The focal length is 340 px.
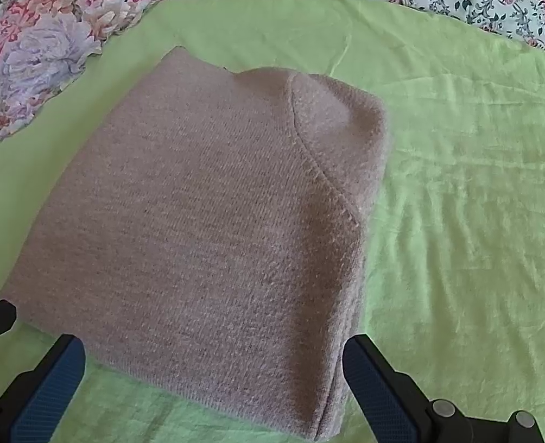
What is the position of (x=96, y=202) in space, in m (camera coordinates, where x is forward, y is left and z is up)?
(0.188, 0.109, 0.013)

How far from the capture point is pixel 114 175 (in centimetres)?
19.9

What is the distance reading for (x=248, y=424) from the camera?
0.515ft

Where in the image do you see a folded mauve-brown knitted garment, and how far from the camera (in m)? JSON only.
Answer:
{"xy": [211, 239], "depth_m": 0.176}

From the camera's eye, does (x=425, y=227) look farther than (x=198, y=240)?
Yes

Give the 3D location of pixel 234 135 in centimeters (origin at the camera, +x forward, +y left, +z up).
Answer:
(22.5, 2.5, 5.9)

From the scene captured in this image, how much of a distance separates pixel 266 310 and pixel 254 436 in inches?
2.80

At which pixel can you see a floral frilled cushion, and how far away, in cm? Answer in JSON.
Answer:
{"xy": [54, 33], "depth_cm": 41.6}

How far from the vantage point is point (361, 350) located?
0.10 m

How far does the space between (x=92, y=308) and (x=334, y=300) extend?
0.13m

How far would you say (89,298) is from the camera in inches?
6.49

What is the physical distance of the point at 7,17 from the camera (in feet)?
1.23

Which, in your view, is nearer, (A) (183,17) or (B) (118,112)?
(B) (118,112)

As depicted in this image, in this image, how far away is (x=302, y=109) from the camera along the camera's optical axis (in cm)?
24.7

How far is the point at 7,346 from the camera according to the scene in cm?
17.9

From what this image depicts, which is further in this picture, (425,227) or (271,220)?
(425,227)

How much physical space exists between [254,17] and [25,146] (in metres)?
0.37

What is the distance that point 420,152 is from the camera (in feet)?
0.94

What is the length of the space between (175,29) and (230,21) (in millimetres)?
92

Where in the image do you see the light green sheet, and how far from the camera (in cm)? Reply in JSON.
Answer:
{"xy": [488, 239], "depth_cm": 22.1}
